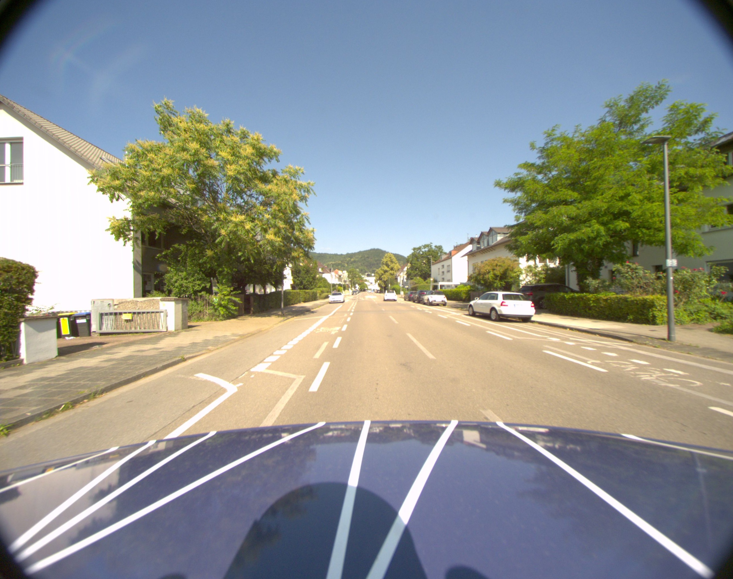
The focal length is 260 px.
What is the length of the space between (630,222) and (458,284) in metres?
27.6

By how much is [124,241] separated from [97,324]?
419 cm

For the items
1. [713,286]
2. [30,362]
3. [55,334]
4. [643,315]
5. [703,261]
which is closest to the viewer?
[30,362]

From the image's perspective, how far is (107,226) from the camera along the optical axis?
10.6 metres

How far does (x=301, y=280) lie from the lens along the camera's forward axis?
117 ft

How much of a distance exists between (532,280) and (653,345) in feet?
74.6

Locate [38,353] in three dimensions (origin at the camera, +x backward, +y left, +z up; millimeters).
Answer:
(-5667, 7244, -1350)

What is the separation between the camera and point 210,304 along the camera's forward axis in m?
12.8

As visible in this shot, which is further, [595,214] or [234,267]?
[234,267]

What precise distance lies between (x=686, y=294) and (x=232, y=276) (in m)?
21.7

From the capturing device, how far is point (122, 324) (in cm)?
944

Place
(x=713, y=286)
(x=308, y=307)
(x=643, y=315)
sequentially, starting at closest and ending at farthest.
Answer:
(x=643, y=315) → (x=713, y=286) → (x=308, y=307)

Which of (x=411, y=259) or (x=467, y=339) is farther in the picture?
(x=411, y=259)

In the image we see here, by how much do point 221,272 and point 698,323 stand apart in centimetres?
2210

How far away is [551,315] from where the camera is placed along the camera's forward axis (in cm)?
1460

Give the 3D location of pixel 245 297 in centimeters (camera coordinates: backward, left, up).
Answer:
(-1879, 892, -36)

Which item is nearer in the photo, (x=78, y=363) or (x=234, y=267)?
(x=78, y=363)

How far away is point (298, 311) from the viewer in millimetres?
20476

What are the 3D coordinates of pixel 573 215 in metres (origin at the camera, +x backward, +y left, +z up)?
(-11.33, -9.07, 3.38)

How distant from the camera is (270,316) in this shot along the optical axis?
16393mm

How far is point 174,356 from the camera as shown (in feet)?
22.9

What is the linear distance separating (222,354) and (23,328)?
378 cm

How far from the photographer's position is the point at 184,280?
12.8 metres
